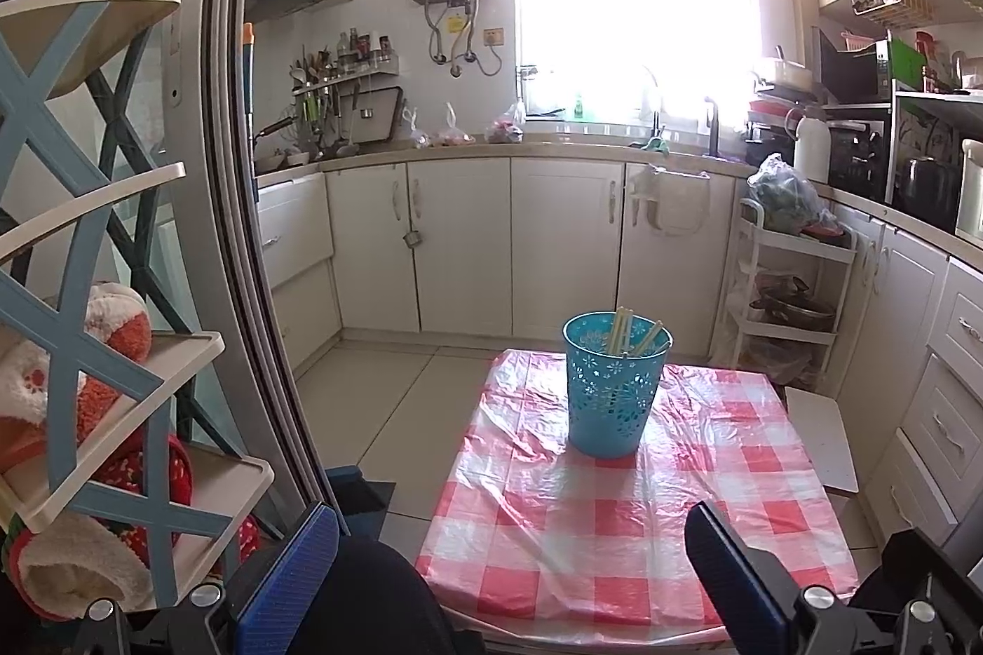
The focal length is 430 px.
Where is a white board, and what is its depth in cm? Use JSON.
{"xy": [821, 440], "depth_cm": 79.0}
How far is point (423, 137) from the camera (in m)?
1.39
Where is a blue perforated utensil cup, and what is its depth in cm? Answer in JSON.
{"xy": [614, 388], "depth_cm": 48.9}
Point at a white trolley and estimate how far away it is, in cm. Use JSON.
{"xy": [783, 331], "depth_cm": 111.2}
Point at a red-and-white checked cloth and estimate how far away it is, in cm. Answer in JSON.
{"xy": [625, 524], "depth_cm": 46.0}
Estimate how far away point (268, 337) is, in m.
0.50
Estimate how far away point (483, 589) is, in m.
0.39
